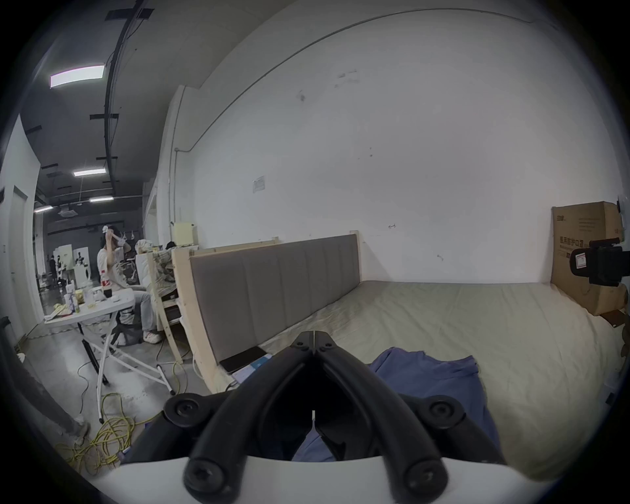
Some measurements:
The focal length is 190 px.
Camera distance of the surface at (350, 273)?
1.22 m.
What's the distance to the surface at (387, 262) from the camera position?
1.29 m.
Please report the distance between the lens and the surface at (249, 267).
0.60 m.
The surface at (255, 219) vs the surface at (257, 293): is the first one nearer the camera?
No.
Quick one: the surface at (193, 237) or the surface at (303, 226), which is farther out from the camera?
The surface at (193, 237).
The surface at (255, 219) is how far from the surface at (350, 273)?
1.36 m.
What distance separates the surface at (249, 267) from the surface at (387, 262)?
1.02 m.
